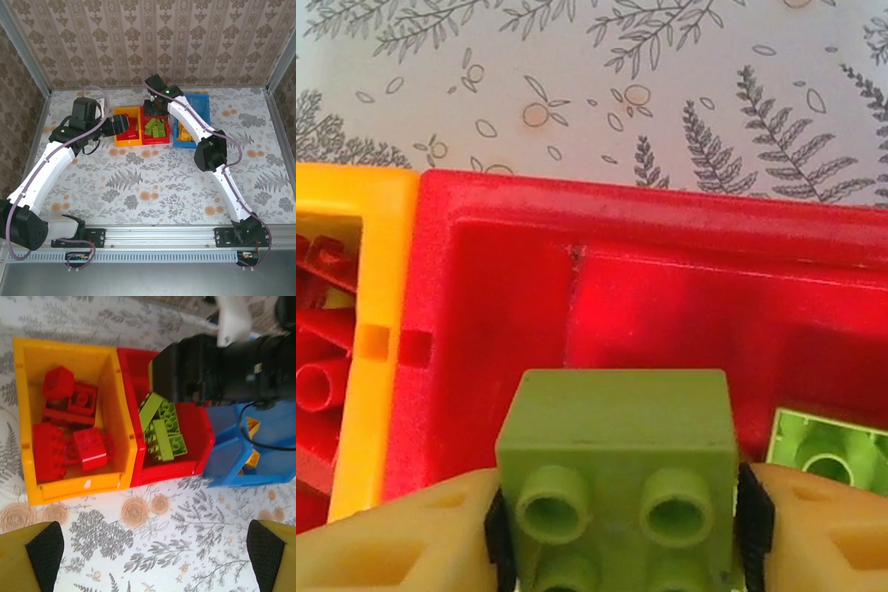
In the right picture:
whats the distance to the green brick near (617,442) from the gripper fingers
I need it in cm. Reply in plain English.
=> 1.7 centimetres away.
